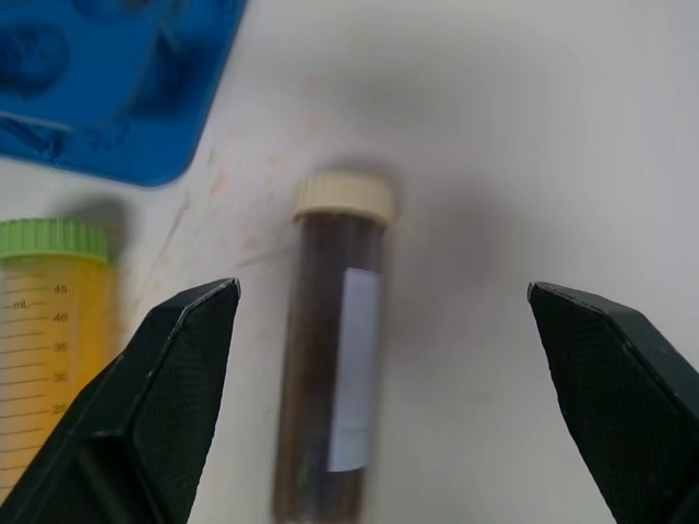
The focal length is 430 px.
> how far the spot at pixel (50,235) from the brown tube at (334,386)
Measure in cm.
10.4 centimetres
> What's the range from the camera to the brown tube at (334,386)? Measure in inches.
Maybe 5.2 inches.
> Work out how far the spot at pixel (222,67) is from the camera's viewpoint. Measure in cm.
18.0 centimetres.
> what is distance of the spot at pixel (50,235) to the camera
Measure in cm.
13.8 centimetres.
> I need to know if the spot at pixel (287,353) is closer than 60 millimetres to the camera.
No
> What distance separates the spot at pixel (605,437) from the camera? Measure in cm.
Close to 7.2 centimetres.
